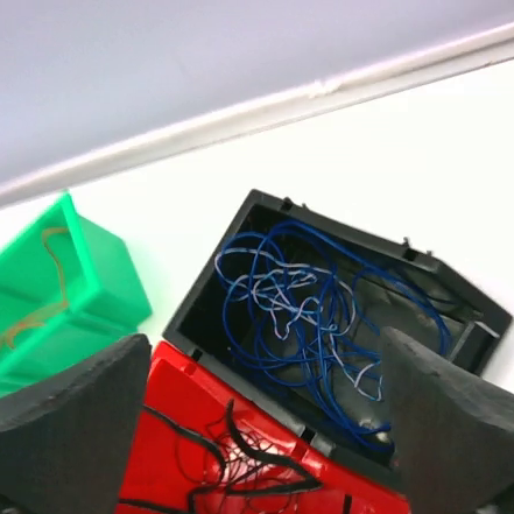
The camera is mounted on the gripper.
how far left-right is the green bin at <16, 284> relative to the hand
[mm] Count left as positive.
+252
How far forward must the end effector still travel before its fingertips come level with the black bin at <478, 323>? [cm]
6.7
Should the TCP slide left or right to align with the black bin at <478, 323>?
right
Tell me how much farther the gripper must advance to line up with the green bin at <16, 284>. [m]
0.207
